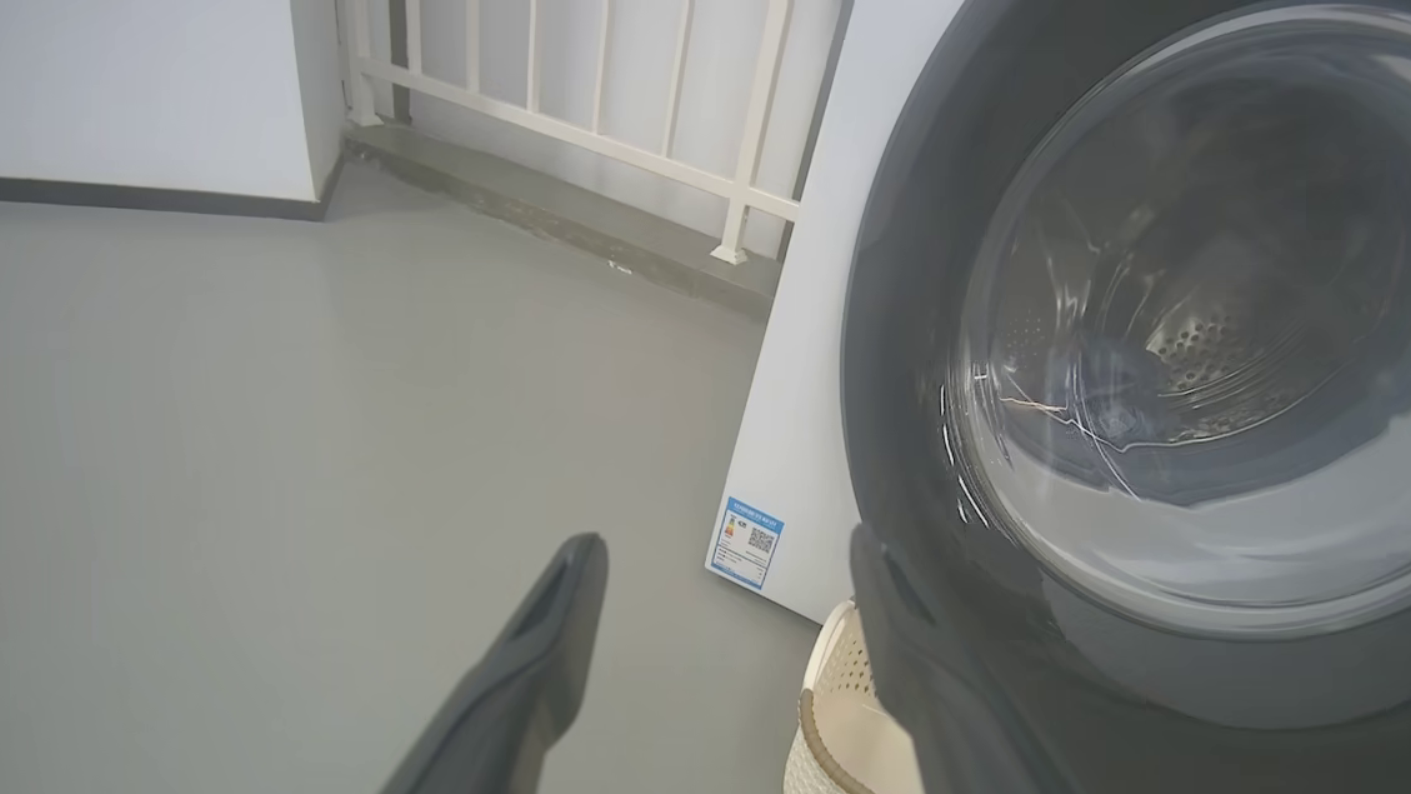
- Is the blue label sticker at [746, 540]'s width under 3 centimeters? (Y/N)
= N
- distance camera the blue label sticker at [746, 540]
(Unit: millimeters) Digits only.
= 665
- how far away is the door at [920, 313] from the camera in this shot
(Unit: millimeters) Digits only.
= 464
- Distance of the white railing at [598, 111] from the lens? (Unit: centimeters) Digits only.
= 121.5
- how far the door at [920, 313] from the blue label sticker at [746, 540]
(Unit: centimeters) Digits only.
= 31.8
